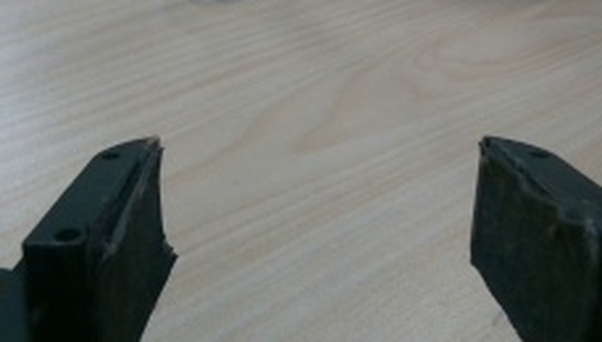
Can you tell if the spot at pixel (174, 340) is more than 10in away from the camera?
No
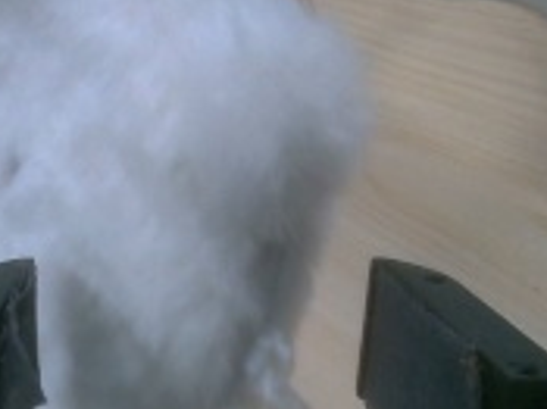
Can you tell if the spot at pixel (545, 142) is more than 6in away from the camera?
Yes
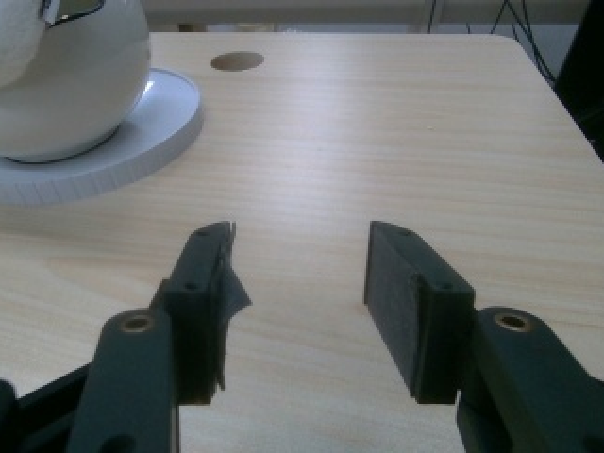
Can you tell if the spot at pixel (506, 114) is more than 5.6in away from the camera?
Yes
